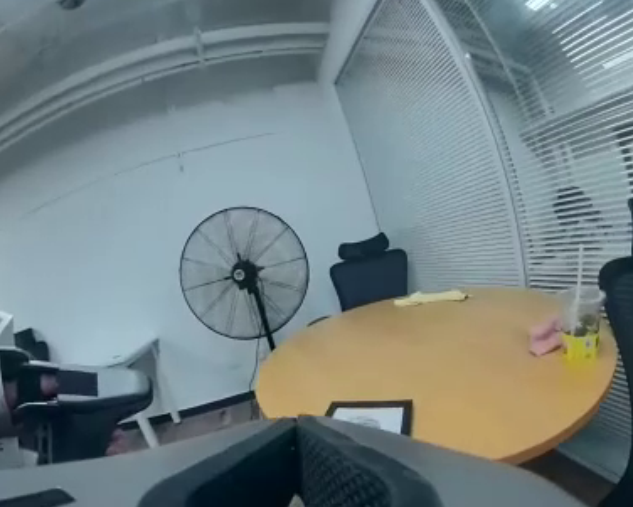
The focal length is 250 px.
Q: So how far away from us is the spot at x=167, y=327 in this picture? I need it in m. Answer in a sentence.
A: The depth of the spot at x=167, y=327 is 1.77m.
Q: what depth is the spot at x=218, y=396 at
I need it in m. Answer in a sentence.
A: The spot at x=218, y=396 sits 1.80m from the camera.
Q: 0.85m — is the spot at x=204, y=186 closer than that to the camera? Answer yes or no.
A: no
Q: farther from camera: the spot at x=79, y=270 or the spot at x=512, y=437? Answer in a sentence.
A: Comparing the spot at x=512, y=437 and the spot at x=79, y=270, the more distant object is the spot at x=79, y=270.
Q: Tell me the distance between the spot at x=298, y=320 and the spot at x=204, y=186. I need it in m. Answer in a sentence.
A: In the real scene, the spot at x=298, y=320 and the spot at x=204, y=186 are separated by 1.32m, point to point.
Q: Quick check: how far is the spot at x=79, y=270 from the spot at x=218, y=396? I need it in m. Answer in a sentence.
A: The distance from the spot at x=79, y=270 to the spot at x=218, y=396 is 1.59m.
